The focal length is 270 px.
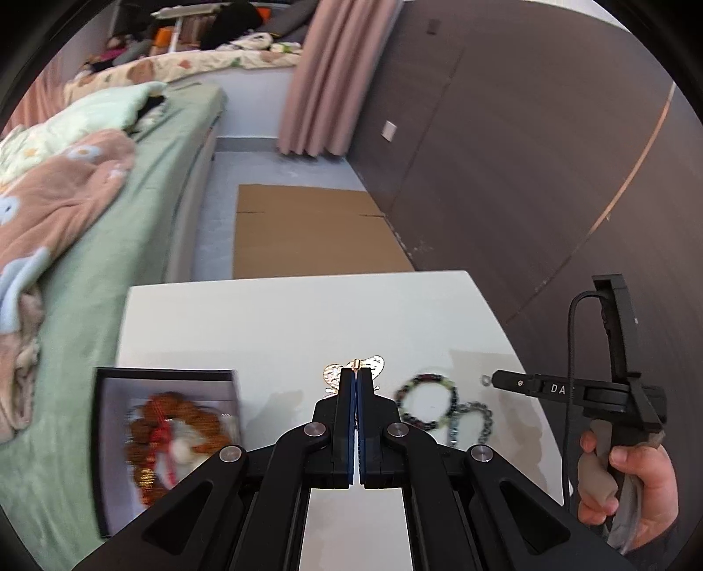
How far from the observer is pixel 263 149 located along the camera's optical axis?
1.385 metres

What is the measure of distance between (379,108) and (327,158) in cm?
49.9

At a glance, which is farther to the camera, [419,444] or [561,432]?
[561,432]

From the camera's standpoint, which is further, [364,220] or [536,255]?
[364,220]

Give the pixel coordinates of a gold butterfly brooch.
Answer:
(374, 363)

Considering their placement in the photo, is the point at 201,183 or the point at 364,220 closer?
the point at 201,183

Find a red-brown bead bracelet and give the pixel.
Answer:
[176, 435]

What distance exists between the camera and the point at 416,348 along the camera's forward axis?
0.900 ft

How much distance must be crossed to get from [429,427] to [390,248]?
0.952 metres

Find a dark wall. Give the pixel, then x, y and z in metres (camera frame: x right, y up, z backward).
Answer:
(527, 154), at (0.467, 0.406, -0.534)

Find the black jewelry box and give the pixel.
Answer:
(103, 439)

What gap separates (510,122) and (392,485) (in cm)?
87.7

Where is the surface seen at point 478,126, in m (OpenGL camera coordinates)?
(0.397, 0.571, -0.660)

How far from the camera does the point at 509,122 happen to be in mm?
554

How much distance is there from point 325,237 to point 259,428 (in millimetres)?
931

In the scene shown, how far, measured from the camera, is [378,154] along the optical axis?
1227mm

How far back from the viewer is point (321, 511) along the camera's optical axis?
0.513ft

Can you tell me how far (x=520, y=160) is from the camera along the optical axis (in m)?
0.562

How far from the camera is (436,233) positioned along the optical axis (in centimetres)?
92.8

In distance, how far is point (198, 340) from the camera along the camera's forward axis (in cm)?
21.0

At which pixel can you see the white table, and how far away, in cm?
(281, 316), 25.2 cm

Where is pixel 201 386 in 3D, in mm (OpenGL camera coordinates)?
(-99, -52, -149)
